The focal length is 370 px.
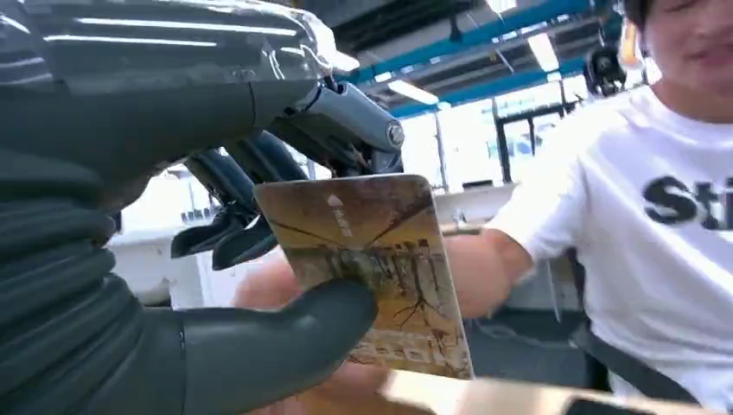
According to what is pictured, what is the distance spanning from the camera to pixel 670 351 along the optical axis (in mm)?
472

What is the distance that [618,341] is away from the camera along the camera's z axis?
519 millimetres

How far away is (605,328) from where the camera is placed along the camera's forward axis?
53.4 centimetres

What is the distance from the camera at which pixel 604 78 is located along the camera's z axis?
147.6 centimetres
